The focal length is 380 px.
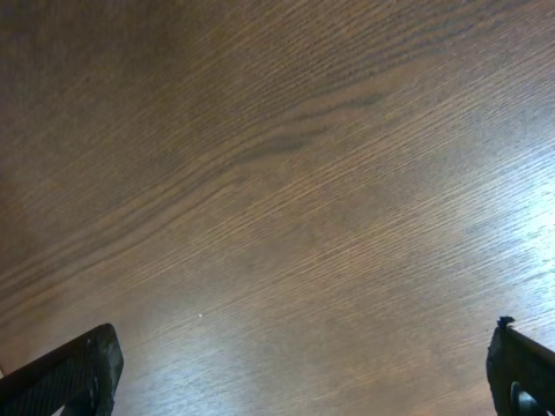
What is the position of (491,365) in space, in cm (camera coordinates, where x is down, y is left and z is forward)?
(4.0, -5.4, 9.0)

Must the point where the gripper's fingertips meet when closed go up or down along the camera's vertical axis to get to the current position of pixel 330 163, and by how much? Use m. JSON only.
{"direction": "up", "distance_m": 0.062}

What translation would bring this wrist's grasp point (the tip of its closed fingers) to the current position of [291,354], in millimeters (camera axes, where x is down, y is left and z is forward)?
(77, -5, 192)

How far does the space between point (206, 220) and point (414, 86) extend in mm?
156

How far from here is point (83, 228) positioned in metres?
0.279

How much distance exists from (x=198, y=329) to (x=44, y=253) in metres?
0.128

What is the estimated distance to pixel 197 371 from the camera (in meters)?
0.309

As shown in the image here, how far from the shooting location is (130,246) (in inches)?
10.91

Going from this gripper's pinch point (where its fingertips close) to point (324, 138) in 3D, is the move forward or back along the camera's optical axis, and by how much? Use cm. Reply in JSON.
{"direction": "forward", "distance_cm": 13.1}

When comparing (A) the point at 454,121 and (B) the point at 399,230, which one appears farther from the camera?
(B) the point at 399,230

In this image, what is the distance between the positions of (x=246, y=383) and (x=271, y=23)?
0.263m

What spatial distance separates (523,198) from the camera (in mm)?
217

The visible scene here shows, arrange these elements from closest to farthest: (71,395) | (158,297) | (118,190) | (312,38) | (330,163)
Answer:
(71,395) < (312,38) < (330,163) < (118,190) < (158,297)

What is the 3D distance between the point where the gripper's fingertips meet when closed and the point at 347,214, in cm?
15.3

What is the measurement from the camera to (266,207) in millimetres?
248

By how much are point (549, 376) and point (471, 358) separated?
226 mm

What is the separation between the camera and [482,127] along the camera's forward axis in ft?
0.680

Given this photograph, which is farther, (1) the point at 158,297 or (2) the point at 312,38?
(1) the point at 158,297

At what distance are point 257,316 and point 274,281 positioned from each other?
1.32 inches

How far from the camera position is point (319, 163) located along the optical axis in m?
0.232

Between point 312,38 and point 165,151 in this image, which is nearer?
point 312,38

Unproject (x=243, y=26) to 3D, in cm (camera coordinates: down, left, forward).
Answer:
(-10.3, 1.9, 21.3)

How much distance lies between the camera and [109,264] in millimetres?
286

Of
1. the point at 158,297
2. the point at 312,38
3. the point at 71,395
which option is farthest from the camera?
the point at 158,297

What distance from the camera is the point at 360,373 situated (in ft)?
0.926

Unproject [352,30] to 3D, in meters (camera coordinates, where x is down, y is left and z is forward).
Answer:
(-0.098, -0.041, 0.203)

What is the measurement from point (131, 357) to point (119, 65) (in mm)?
226
